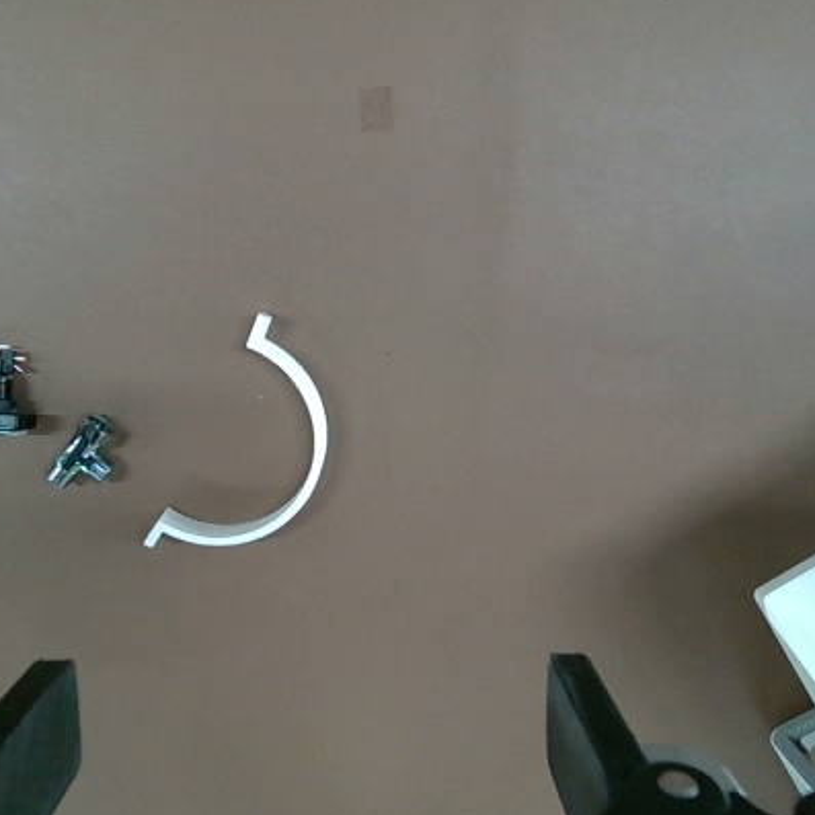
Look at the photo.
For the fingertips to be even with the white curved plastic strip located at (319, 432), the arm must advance 16.7 inches.
